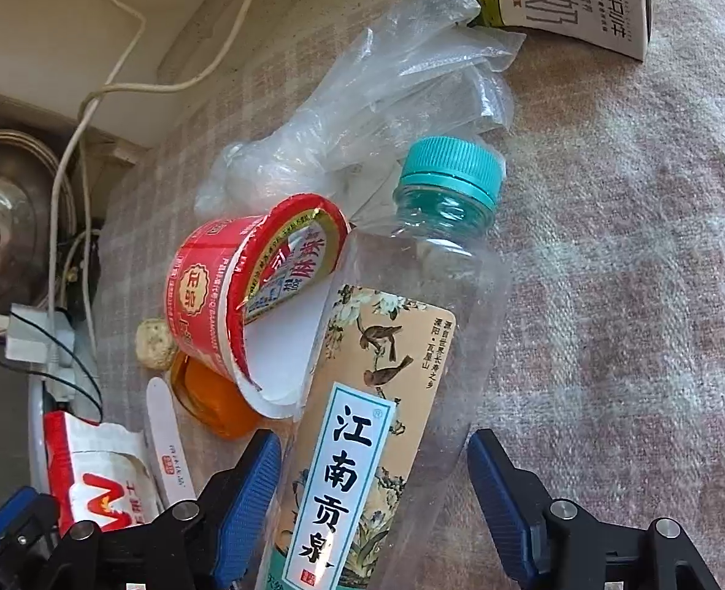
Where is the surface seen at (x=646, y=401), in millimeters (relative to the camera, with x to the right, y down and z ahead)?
(83, 29, 84)

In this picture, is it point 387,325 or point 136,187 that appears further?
point 136,187

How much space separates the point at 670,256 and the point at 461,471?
10.1cm

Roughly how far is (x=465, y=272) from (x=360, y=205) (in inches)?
3.07

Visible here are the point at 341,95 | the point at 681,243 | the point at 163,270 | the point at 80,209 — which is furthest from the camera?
the point at 80,209

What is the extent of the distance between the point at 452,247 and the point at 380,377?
38mm

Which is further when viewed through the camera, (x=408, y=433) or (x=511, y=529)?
(x=408, y=433)

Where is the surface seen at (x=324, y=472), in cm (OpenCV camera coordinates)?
(-1.0, 4.5, 8.8)

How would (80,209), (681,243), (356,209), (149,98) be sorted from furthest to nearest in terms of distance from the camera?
(80,209), (149,98), (356,209), (681,243)

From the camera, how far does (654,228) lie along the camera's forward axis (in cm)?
9.4

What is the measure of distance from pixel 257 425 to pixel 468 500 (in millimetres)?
98

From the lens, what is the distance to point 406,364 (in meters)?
0.088

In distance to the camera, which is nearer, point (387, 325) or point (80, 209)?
point (387, 325)

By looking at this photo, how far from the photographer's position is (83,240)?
37.8 centimetres

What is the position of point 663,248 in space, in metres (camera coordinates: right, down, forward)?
(0.094, -0.018, 0.090)

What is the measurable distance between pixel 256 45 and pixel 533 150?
27.9cm

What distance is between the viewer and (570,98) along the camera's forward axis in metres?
0.120

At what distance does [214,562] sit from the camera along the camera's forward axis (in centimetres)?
5.6

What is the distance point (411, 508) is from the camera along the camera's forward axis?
0.124 metres

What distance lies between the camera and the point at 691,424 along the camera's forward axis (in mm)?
73

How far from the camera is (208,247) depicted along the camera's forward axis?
0.110 metres

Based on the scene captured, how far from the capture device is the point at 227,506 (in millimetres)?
72

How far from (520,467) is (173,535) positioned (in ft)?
0.337
